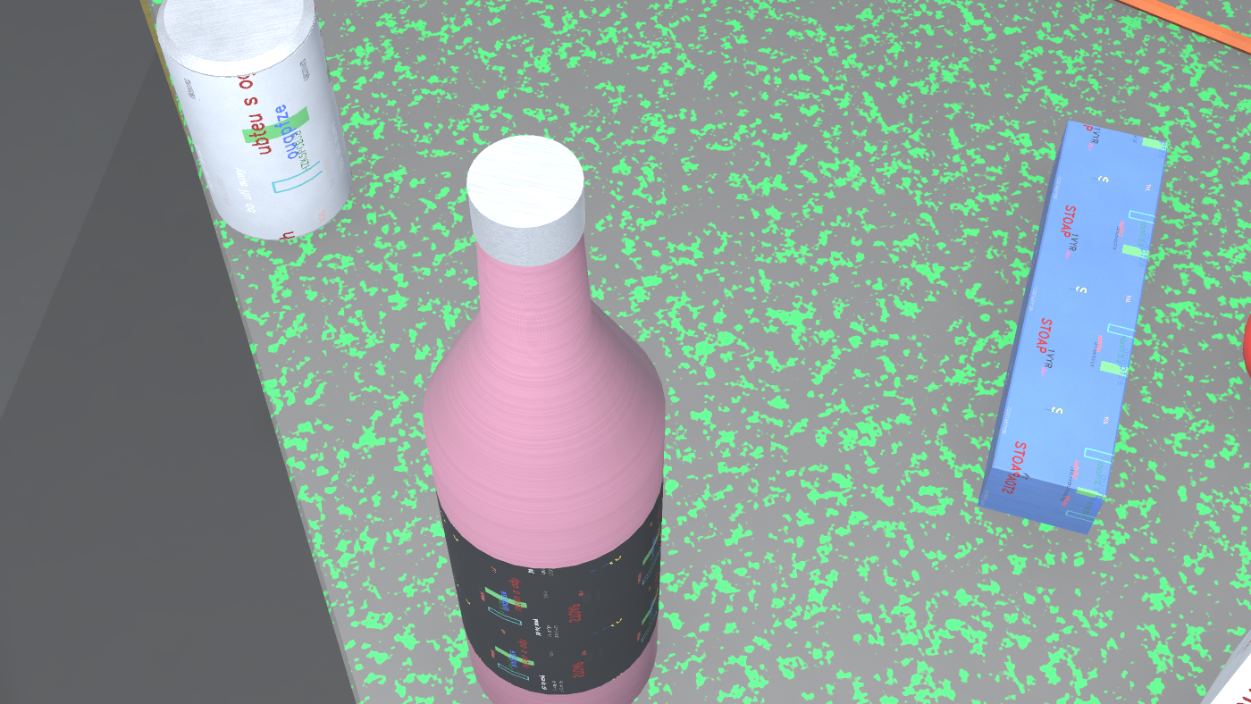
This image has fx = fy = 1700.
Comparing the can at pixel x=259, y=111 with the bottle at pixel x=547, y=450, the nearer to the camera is the bottle.
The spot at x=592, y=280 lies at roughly 78.5cm from the camera.
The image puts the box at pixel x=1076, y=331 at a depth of 72.7cm.
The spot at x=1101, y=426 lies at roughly 70.2cm from the camera.
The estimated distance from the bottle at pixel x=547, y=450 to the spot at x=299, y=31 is 28.6cm.
